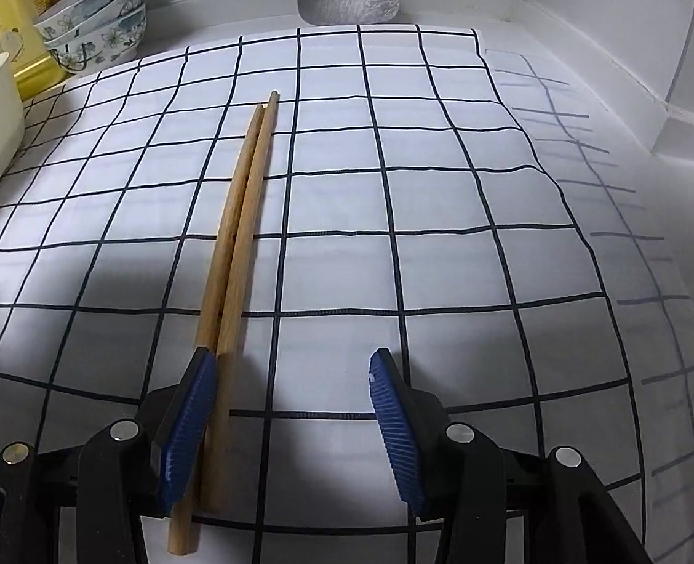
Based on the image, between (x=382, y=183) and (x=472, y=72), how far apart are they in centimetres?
14.5

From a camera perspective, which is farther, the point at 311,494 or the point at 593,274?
the point at 593,274

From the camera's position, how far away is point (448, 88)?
0.234 meters

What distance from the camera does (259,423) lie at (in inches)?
4.62

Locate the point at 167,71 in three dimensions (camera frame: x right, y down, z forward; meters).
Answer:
(-0.140, -0.171, 0.247)

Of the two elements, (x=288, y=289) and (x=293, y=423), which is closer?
(x=293, y=423)

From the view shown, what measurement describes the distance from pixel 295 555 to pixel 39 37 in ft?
1.608

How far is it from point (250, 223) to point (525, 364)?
128 millimetres

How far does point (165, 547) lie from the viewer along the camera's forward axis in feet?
0.293

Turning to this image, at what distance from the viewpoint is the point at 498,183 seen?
0.179 m

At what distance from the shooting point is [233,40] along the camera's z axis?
9.89 inches

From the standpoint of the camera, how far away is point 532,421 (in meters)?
0.116

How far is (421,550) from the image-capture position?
0.307 ft

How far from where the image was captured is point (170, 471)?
65mm

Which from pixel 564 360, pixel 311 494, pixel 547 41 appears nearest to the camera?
pixel 311 494

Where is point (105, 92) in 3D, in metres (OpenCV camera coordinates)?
(-0.201, -0.164, 0.245)

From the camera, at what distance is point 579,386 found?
0.122m

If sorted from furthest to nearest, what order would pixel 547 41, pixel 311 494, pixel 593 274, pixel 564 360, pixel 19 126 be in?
pixel 547 41, pixel 19 126, pixel 593 274, pixel 564 360, pixel 311 494

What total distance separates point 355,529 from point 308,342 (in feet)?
0.223

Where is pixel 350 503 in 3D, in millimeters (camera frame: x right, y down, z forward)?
(3, 68, 103)

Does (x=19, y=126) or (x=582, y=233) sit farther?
(x=19, y=126)

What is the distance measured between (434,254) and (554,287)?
0.056m

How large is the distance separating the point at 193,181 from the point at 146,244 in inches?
1.75
